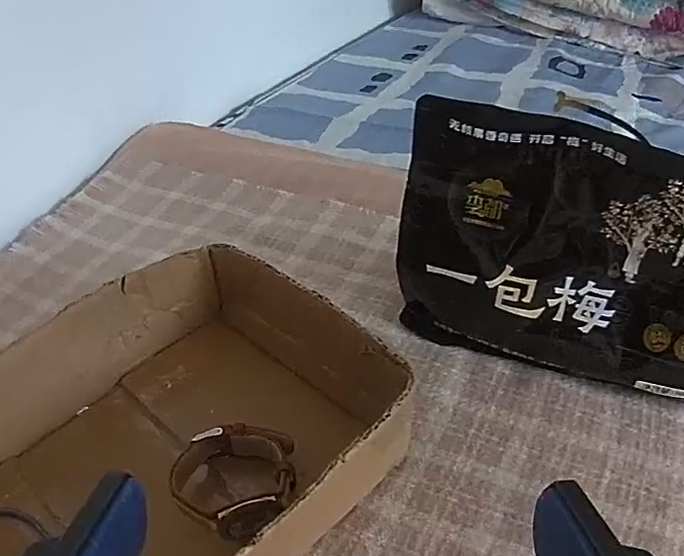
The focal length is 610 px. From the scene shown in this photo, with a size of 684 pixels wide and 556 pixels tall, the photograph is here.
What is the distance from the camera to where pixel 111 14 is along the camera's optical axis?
0.521 m

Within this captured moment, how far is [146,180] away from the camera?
1.795 ft

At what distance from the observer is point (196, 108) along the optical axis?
68.1cm

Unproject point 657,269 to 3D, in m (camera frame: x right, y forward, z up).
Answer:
(0.173, 0.304, 0.007)

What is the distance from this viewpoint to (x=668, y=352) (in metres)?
0.312

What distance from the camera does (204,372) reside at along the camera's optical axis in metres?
0.353

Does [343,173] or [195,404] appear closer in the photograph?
[195,404]

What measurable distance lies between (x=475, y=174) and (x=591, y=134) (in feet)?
0.221

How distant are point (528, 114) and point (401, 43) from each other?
2.310 ft

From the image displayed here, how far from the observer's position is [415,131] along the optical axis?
0.327 meters

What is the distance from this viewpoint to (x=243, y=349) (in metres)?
0.368

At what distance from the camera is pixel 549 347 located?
34.3 cm

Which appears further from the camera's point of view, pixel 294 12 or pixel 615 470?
pixel 294 12

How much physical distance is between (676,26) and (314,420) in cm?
93.5

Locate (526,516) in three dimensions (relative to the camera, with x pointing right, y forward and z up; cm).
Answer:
(9.2, 27.8, -11.7)

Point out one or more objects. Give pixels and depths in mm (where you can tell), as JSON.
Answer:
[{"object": "brown leather watch", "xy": [234, 491]}, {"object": "black snack bag", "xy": [601, 281], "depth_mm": 321}, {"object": "shallow cardboard box", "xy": [328, 450]}]

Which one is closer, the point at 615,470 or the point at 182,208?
the point at 615,470

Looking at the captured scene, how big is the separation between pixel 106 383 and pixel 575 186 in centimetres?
28.8
